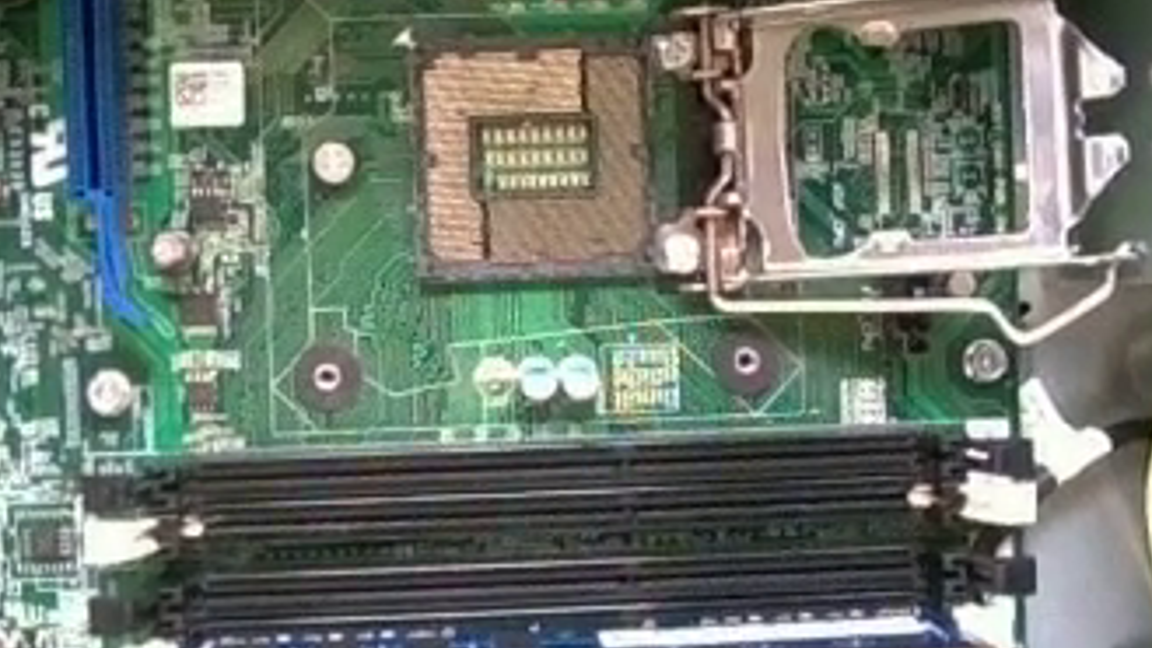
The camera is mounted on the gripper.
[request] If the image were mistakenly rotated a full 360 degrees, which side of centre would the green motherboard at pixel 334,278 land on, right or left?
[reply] Left
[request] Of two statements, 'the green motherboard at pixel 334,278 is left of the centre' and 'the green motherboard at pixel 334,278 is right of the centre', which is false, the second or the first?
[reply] The second
